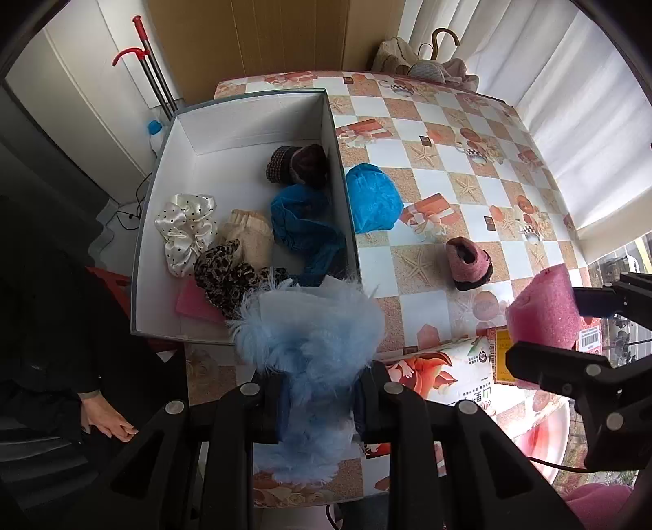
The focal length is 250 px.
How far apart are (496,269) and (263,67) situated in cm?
77.3

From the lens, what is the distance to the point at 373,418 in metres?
0.07

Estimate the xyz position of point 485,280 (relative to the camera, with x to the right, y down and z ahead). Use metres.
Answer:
(0.205, 0.003, 0.261)

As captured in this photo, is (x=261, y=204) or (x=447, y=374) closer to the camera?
(x=447, y=374)

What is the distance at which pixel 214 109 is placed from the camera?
25.4 cm

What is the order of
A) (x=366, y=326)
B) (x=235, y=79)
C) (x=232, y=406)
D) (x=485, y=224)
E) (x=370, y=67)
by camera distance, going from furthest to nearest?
1. (x=370, y=67)
2. (x=235, y=79)
3. (x=485, y=224)
4. (x=366, y=326)
5. (x=232, y=406)

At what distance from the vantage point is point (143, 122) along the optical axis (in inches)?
27.47

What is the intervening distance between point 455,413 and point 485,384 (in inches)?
7.82

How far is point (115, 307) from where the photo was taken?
1.390 ft

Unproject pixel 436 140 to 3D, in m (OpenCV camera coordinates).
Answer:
(0.207, -0.244, 0.362)

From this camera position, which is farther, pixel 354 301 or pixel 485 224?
pixel 485 224

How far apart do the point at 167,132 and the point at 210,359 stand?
0.29m

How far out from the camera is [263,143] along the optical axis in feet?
1.10

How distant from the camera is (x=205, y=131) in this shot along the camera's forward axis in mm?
287

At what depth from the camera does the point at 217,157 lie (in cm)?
32.8

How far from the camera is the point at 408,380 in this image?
0.665 feet

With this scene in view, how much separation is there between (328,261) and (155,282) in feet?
0.58

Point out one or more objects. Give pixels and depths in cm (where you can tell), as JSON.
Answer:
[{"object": "desk", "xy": [469, 171], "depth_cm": 34.9}, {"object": "white curtains", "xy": [571, 102]}, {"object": "box", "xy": [342, 196], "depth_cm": 22.3}]
